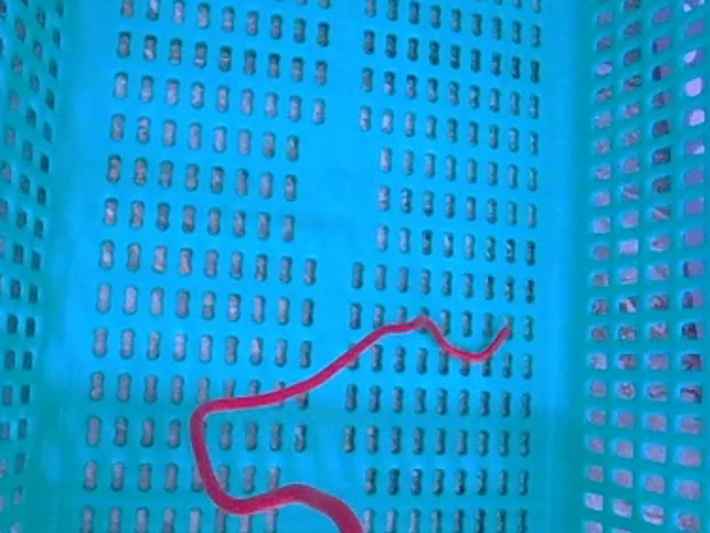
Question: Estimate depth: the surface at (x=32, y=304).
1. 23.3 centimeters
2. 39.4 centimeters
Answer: 1

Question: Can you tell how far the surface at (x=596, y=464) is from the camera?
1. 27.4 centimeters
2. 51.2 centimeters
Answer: 1

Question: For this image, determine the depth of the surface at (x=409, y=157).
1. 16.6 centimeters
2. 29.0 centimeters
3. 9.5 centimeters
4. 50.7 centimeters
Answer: 2

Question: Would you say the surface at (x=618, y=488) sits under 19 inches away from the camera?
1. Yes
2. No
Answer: 1

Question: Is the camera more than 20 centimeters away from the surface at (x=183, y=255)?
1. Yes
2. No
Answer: 1

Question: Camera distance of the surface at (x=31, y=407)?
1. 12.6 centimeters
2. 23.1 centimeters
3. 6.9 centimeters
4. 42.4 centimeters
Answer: 2

